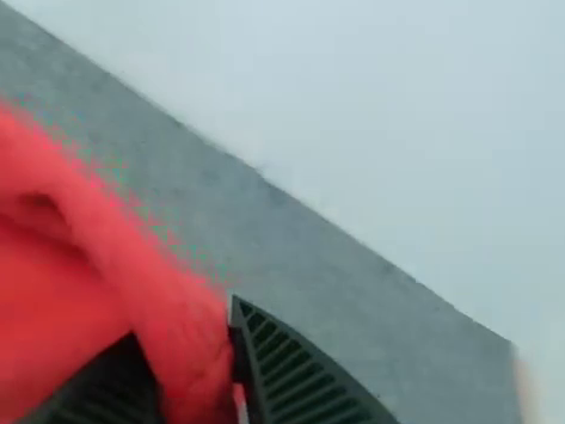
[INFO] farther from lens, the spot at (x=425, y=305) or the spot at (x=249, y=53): the spot at (x=425, y=305)
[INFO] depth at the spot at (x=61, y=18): 49.4 centimetres
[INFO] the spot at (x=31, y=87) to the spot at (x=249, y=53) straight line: 19.3 centimetres
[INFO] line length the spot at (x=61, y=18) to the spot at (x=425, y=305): 48.0 centimetres
